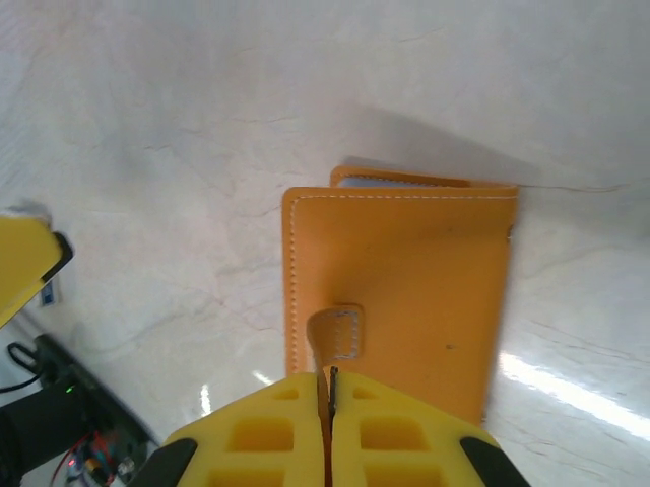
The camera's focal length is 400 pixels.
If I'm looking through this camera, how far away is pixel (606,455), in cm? roughly 13.6 centimetres
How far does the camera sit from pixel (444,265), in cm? roughly 13.7 centimetres
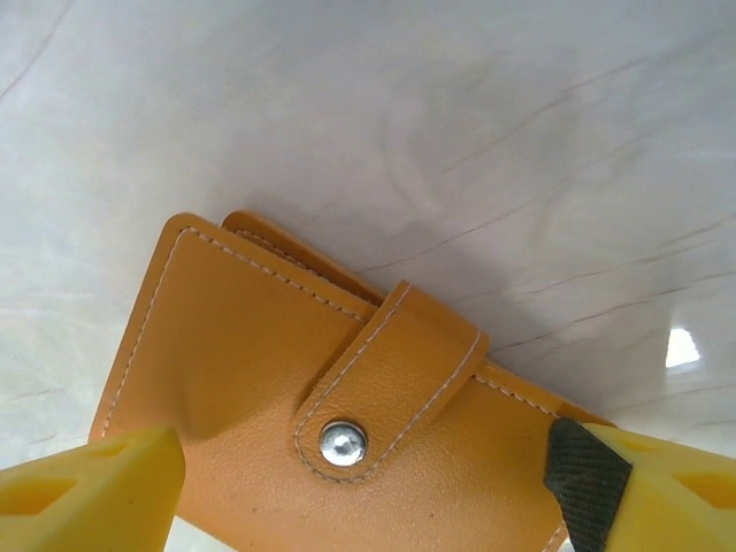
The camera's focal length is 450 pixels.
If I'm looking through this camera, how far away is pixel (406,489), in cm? roughly 10.0 centimetres
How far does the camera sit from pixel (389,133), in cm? roughly 9.1 centimetres
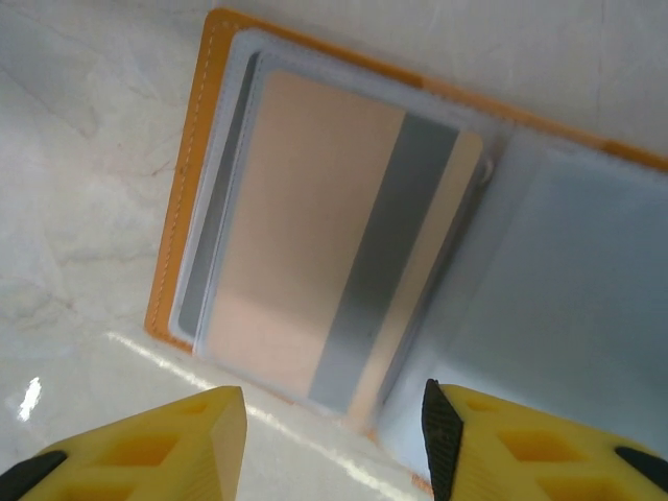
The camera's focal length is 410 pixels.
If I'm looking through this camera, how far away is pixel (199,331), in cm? roughly 12.8 centimetres
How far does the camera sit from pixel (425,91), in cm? roughly 9.8 centimetres
